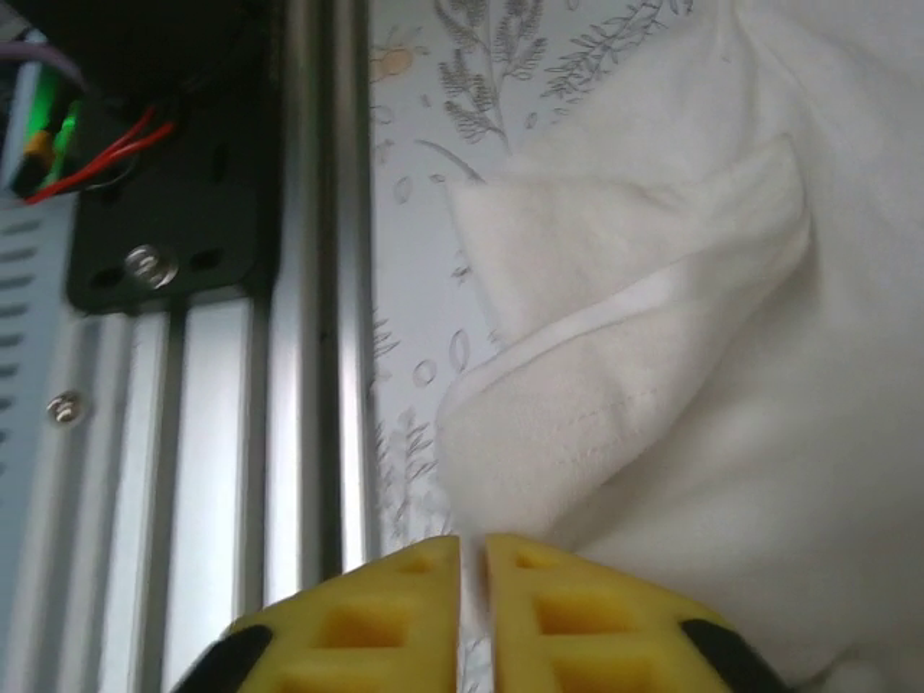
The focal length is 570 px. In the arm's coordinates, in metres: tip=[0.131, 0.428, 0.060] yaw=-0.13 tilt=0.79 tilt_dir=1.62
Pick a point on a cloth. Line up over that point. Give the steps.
Cloth: at (695, 417)
Where the gripper would land: (504, 554)
Gap right in the picture ≈ 0.046 m
Gap up in the picture ≈ 0.028 m
Picture right, in the arm's axes = (cos(yaw), sin(yaw)) = (cos(-0.13), sin(-0.13)) = (0.992, -0.130)
Picture up, in the arm's axes = (-sin(yaw), cos(yaw)) = (0.130, 0.992)
Move = gap right * picture right + gap up * picture up = 0.046 * (0.992, -0.130) + 0.028 * (0.130, 0.992) = (0.049, 0.022) m
Target = tip + move = (0.131, 0.428) + (0.049, 0.022) = (0.180, 0.450) m
Length of the move = sqrt(0.049^2 + 0.022^2) = 0.054 m
Already lined up (within 0.02 m)? 0.054 >= 0.02, so no
